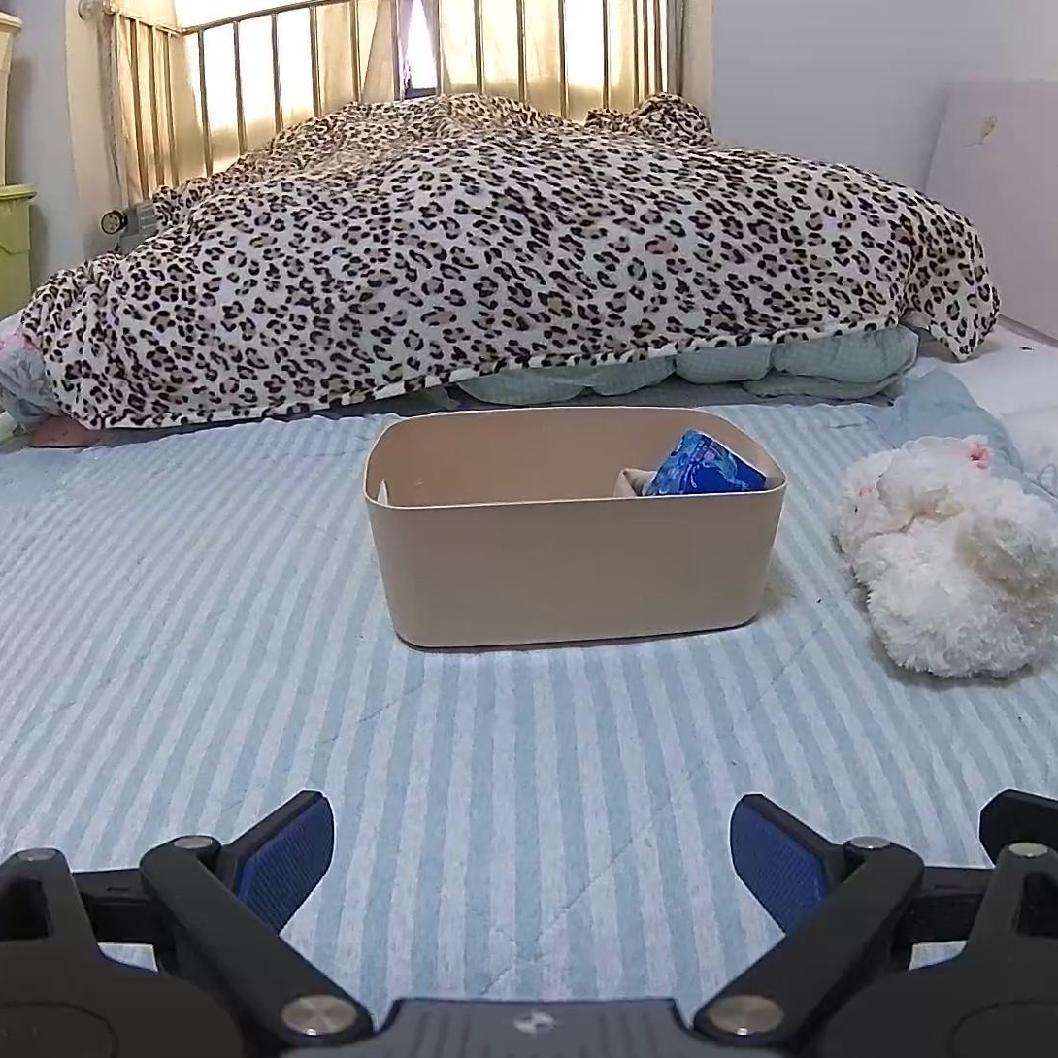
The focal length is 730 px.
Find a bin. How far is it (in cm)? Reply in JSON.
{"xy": [572, 572], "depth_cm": 47.0}
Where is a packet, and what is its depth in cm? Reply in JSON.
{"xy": [704, 466], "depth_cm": 50.8}
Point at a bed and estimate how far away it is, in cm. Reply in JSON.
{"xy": [48, 677], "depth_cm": 47.4}
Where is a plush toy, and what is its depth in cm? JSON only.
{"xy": [956, 572], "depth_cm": 44.8}
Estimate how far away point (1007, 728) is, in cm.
42.0
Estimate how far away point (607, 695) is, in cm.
46.6
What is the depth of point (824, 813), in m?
0.378
